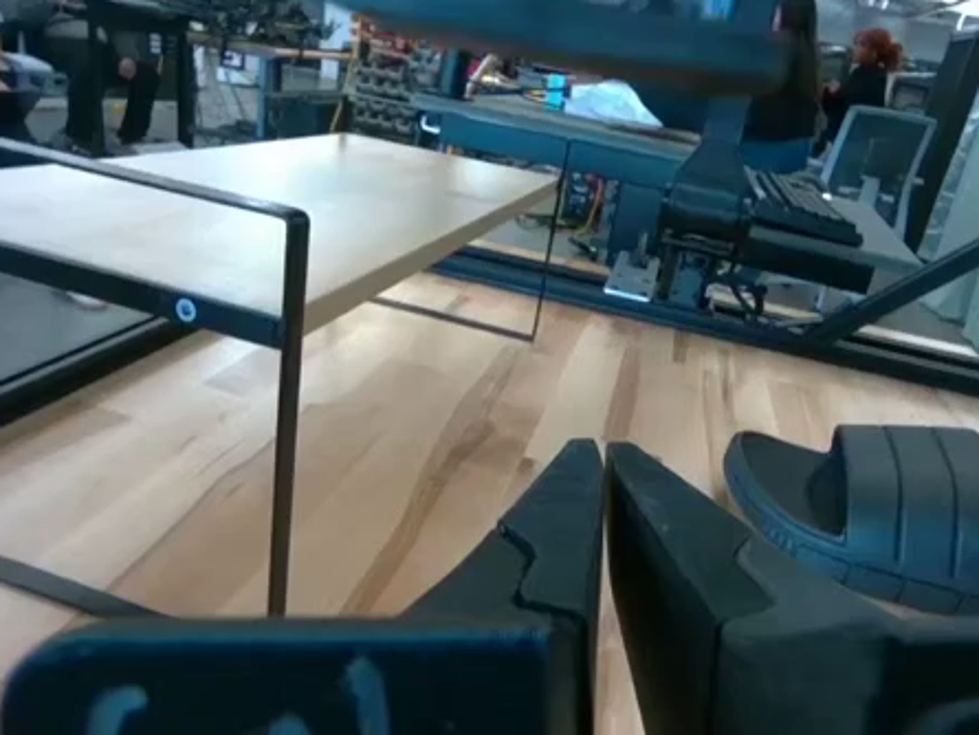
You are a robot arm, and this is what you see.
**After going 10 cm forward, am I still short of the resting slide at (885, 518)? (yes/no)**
Yes

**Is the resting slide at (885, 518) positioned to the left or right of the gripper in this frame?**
right

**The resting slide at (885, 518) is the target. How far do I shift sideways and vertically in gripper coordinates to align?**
Right by 17.7 cm; down by 16.4 cm

